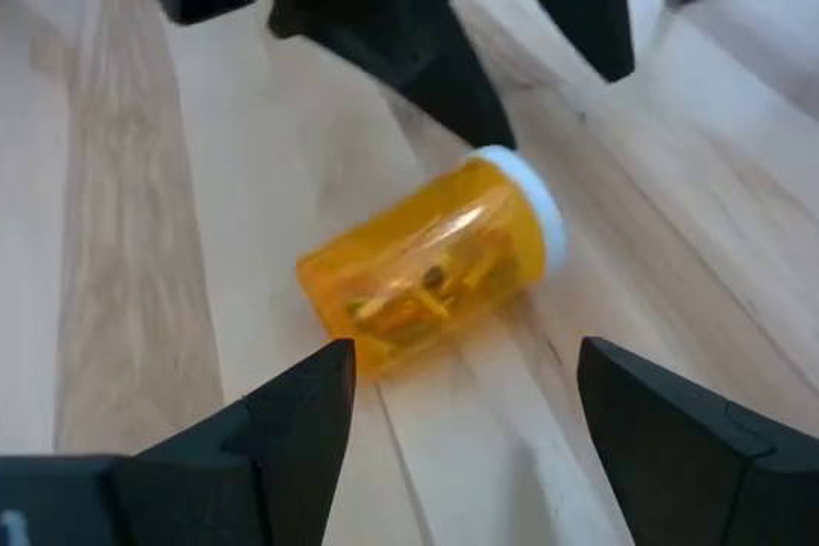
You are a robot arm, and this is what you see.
> If this photo were flipped upside down, would the orange bottle seen at (428, 264) appear below the white cap seen at (499, 156)?
no
> If the photo were a map with north at the top, would the orange bottle seen at (428, 264) be south of the white cap seen at (499, 156)?
yes
